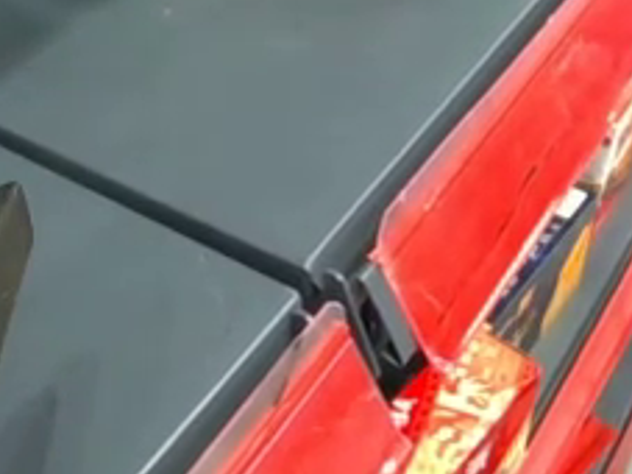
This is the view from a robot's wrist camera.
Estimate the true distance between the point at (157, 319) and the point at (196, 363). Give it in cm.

1.4 centimetres.

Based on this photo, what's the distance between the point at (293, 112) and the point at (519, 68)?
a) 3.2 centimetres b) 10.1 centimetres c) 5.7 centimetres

c

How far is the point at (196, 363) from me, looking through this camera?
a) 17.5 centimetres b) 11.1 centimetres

a

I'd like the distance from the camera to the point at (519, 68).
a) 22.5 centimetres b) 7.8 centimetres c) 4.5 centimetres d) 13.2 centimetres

a

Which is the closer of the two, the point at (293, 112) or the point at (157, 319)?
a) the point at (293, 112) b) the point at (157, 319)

b

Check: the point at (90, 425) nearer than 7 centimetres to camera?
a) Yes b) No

b

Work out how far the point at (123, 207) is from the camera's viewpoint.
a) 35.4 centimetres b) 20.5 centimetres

b

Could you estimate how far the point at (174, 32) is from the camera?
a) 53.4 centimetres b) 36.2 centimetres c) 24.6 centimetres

c

